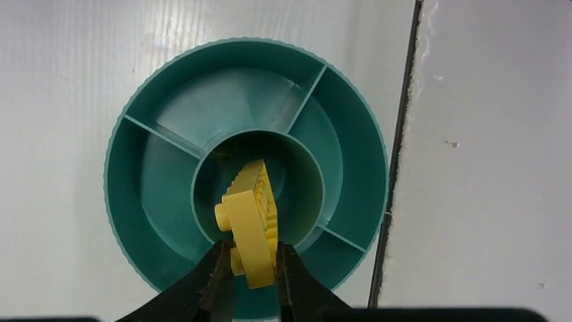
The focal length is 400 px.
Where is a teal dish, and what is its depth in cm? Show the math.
Pixel: (124, 192)
Opposite edges: (105, 166), (386, 162)
Span in the image = √((386 - 105)² + (166 - 162)²) = 281 px
Actual span ≈ 14.5 cm
Distance = focal length · actual span / span in the image = 400 · 14.5 / 281 = 20.6 cm
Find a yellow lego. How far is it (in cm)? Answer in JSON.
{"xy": [250, 225], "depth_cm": 12.8}
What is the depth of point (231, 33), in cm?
27.6
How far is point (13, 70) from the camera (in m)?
0.259
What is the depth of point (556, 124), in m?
0.325
